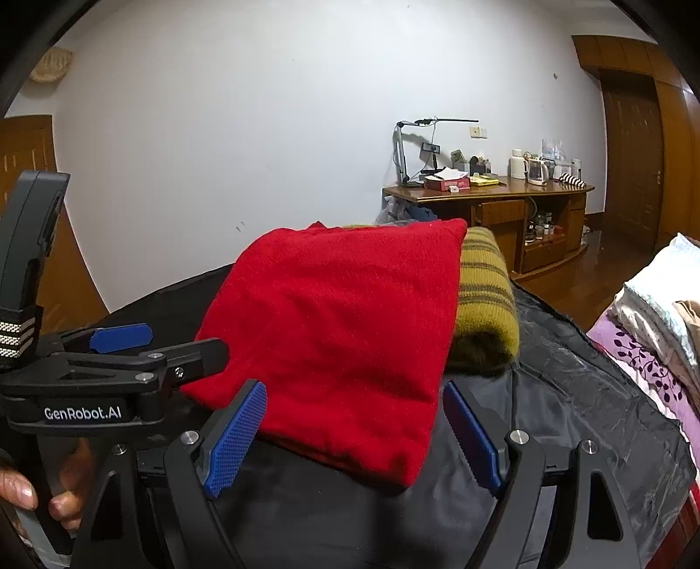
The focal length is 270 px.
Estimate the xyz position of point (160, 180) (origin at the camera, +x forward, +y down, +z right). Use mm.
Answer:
(1242, -812, -1218)

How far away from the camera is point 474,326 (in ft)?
0.704

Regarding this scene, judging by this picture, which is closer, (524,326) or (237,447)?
(237,447)

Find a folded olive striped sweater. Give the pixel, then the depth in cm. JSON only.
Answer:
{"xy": [486, 301], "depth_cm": 22.3}

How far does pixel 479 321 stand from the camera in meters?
0.213

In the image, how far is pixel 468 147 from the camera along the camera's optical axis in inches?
64.09

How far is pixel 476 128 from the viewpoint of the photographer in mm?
1558

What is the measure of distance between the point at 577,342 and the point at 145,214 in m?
2.053

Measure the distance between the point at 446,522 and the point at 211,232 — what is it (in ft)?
5.946

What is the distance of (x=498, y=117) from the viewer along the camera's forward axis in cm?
152.8

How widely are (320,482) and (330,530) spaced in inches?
1.62

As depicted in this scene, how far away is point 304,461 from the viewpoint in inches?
7.58

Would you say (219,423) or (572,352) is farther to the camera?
(572,352)

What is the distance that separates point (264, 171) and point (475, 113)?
160.1 cm

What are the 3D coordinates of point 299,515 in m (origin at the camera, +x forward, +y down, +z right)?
(0.153, 0.151, -0.040)

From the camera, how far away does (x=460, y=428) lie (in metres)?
0.100

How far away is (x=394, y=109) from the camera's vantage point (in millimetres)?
1397

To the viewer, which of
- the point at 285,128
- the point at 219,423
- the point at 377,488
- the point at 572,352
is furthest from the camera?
the point at 285,128
